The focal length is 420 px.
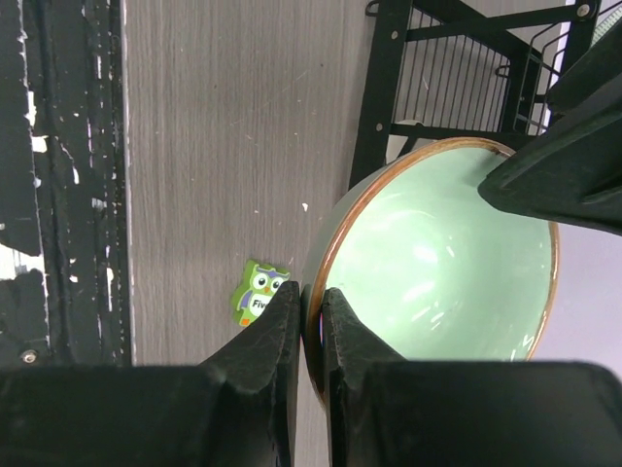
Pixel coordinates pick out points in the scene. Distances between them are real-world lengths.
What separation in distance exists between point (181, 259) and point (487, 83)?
511 mm

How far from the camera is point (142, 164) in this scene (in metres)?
0.378

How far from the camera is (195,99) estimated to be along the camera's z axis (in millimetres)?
392

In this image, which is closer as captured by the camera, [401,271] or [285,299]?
[285,299]

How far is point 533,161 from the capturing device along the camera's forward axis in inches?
5.23

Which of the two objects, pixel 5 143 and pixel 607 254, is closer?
pixel 5 143

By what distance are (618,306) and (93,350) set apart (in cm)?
78.1

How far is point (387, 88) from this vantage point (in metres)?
0.445

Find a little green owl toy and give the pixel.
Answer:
(259,291)

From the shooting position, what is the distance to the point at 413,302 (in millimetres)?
189

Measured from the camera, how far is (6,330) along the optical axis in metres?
0.342

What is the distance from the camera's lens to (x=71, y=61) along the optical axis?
0.331m

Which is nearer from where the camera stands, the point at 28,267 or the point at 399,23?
the point at 28,267

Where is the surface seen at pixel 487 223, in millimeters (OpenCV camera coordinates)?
(76, -4, 180)

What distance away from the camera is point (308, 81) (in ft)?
1.494

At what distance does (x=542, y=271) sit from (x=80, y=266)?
1.158 feet

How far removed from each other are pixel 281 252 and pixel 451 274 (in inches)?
12.16

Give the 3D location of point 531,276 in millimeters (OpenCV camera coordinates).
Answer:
(97, 19, 182)
